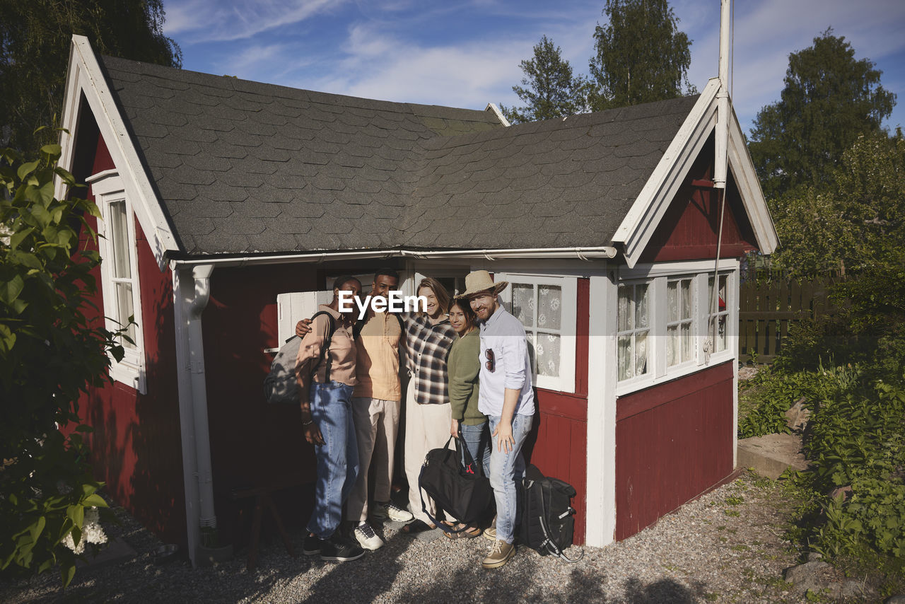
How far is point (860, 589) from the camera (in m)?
4.320
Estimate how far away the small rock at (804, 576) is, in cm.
471.9
